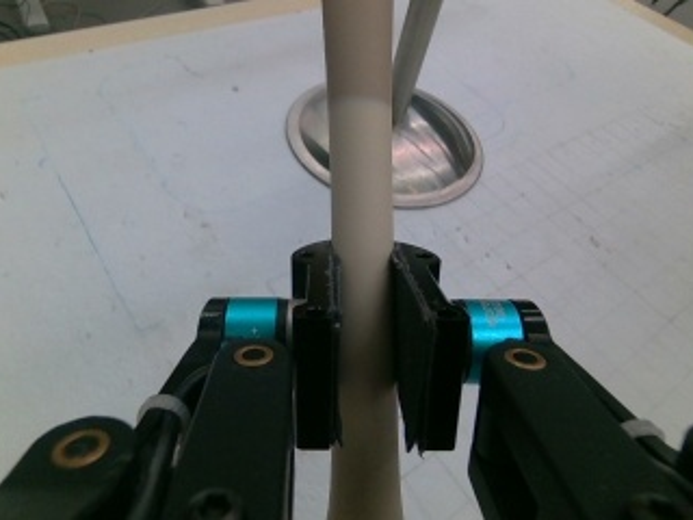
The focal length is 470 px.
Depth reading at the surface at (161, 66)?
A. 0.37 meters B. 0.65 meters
A
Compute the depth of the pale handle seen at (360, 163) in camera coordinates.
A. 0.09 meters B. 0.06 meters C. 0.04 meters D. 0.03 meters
A
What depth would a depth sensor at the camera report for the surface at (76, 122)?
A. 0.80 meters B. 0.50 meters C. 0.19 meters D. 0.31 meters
D
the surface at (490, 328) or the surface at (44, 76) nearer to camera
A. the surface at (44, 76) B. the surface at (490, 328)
B
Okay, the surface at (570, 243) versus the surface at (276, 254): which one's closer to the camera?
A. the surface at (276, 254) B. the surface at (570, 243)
A
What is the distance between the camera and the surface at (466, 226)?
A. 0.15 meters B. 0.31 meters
B
